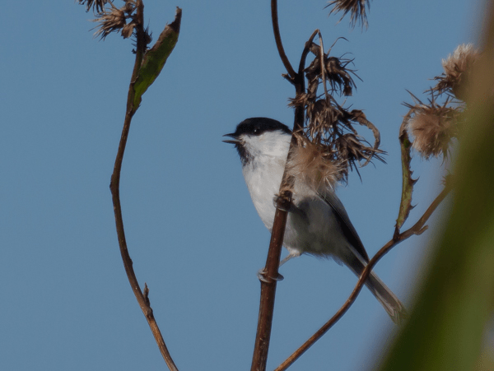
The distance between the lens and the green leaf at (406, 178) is 34cm.
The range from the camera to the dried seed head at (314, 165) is 37cm.
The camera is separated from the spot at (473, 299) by 24cm.
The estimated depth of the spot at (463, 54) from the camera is 34cm.
